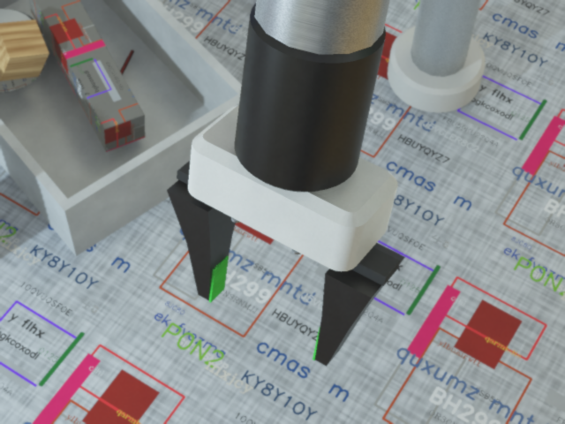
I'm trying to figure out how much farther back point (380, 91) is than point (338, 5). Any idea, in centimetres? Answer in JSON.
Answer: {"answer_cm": 68.1}
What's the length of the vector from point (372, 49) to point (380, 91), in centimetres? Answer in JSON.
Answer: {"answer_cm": 66.1}
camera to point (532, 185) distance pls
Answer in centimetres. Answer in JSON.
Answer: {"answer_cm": 105.7}
